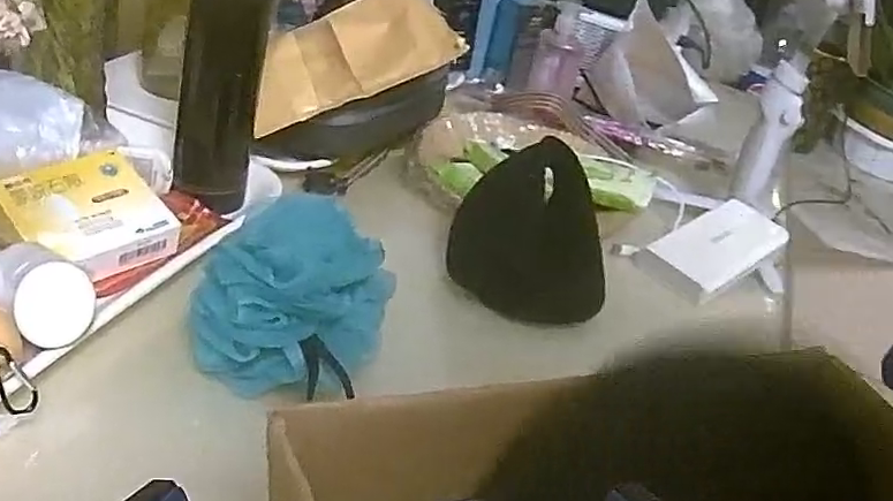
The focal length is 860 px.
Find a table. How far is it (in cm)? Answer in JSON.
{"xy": [129, 410], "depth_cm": 48.6}
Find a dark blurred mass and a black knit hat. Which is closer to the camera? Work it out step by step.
Dark blurred mass: at (648, 422), depth ≈ 33.2 cm
Black knit hat: at (527, 237), depth ≈ 65.5 cm
Compare the depths: 33.2 < 65.5
Closer: dark blurred mass
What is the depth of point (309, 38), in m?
0.752
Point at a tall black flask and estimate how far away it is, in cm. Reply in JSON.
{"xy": [227, 65], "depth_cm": 62.2}
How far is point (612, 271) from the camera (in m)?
0.748
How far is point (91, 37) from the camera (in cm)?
65.7
